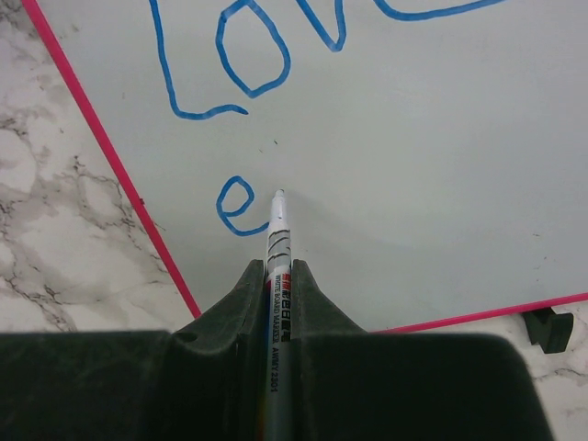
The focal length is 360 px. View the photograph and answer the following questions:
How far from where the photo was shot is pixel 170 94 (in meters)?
0.166

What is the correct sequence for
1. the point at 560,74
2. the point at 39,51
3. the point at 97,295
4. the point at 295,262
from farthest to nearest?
the point at 39,51 > the point at 97,295 > the point at 560,74 > the point at 295,262

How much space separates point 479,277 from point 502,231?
0.112 ft

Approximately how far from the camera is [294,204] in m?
0.196

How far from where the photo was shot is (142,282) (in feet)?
0.989

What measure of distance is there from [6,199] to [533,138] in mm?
422

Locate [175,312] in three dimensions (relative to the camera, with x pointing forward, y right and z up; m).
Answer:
(0.293, -0.099, -0.074)

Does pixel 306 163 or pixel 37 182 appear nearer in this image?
pixel 306 163

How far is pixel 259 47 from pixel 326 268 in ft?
0.414

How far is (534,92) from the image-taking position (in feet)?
0.550

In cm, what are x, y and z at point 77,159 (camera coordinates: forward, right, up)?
(33.2, -20.3, 5.9)

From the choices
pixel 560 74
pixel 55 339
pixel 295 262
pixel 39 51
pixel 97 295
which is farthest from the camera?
pixel 39 51

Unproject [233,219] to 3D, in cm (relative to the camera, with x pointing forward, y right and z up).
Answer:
(20.0, -3.5, 0.2)

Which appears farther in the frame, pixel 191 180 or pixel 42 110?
pixel 42 110

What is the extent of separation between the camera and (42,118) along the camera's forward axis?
13.59 inches

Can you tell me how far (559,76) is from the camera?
165 millimetres

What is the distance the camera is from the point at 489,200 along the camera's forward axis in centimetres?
19.6

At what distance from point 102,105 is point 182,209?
0.063 metres

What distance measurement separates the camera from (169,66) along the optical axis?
160 millimetres

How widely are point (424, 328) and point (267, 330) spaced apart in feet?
0.569

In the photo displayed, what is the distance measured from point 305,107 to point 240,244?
0.086 m

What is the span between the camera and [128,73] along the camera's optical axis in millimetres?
161
